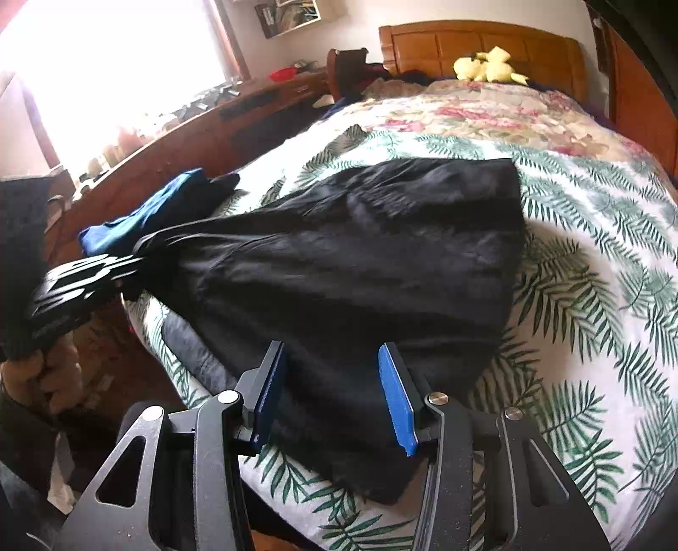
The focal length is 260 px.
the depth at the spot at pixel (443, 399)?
7.1 centimetres
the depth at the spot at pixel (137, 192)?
84.3 centimetres
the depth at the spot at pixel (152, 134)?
98.1 centimetres
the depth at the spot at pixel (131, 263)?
13.9 centimetres
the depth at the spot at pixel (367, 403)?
11.6 centimetres
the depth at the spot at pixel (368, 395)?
11.7 centimetres
